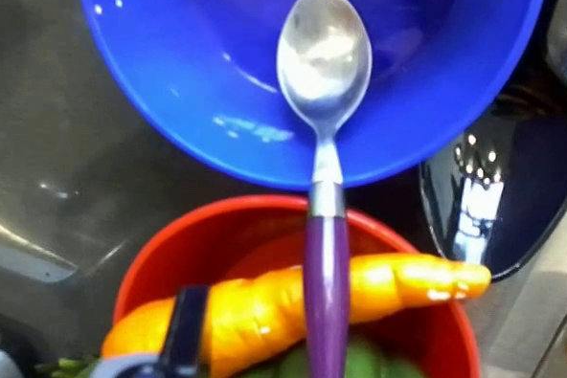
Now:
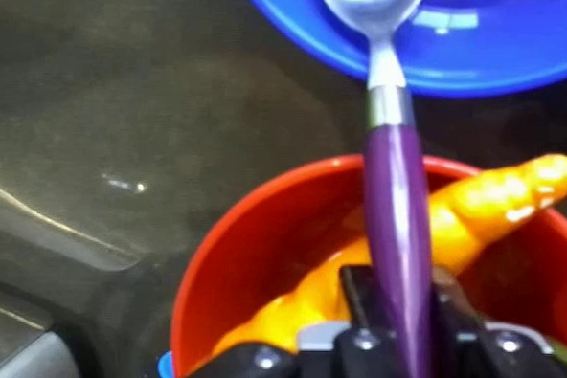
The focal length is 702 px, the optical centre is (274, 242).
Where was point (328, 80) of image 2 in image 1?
hidden
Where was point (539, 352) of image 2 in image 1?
on the gripper
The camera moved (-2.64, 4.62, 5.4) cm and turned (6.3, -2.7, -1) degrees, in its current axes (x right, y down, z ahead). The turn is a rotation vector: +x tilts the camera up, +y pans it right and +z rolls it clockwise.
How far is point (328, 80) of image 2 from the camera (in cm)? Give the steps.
In image 1: hidden, so can't triangulate
Depth by eye ≈ 23.2 cm
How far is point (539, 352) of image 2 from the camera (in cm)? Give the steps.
In image 1: it moves with the camera, so can't triangulate
Depth by eye ≈ 12.6 cm
